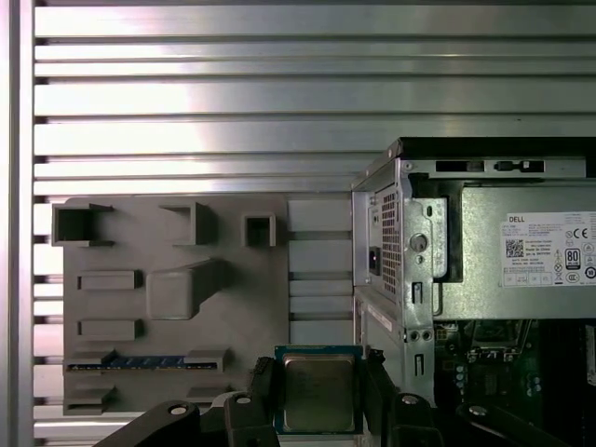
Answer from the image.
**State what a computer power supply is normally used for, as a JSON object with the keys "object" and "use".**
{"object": "computer power supply", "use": "converting mains electricity into the power that the computer's parts need"}

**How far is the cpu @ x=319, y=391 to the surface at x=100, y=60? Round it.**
roughly 0.39 m

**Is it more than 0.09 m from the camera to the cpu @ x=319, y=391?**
yes

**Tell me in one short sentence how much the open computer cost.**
I can't tell its price from the photo.

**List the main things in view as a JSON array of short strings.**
["computer processor chip", "black gripper fingers", "grey fixture with holders", "open desktop computer case", "Dell power supply", "slatted metal work surface"]

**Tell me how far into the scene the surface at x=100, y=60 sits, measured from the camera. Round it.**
roughly 0.37 m

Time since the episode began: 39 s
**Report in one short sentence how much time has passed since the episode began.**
39 s have passed since the episode began.

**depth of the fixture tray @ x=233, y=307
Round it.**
roughly 0.36 m

